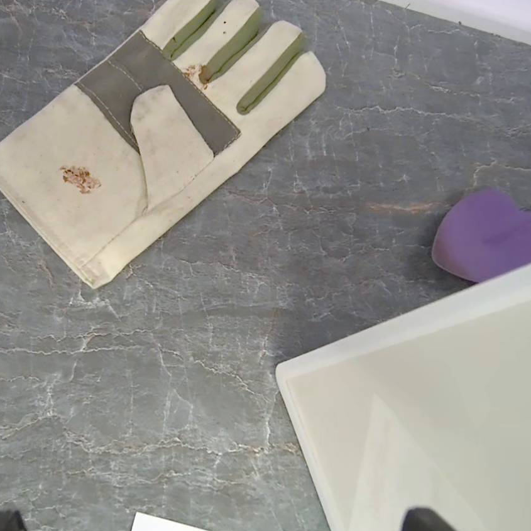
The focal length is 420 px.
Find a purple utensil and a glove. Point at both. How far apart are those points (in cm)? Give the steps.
Purple utensil: at (484, 242), depth ≈ 32.5 cm
Glove: at (162, 122), depth ≈ 32.7 cm
Offset across the image ≈ 26.2 cm
Depth offset = 32.7 - 32.5 = 0.2 cm
Total distance = √(offset across the image² + depth offset²) = √(26.2² + 0.2²) = 26.2 cm
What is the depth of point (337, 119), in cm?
35.3
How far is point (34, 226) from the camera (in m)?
0.301
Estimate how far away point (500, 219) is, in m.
0.333
